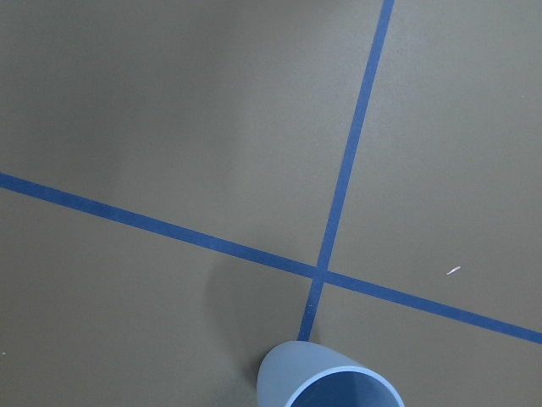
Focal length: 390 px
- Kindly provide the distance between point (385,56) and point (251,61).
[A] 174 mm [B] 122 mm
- [B]
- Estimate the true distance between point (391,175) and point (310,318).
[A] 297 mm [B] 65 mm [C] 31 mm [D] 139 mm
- [D]
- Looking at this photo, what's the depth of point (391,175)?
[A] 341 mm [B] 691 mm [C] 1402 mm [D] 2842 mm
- [A]
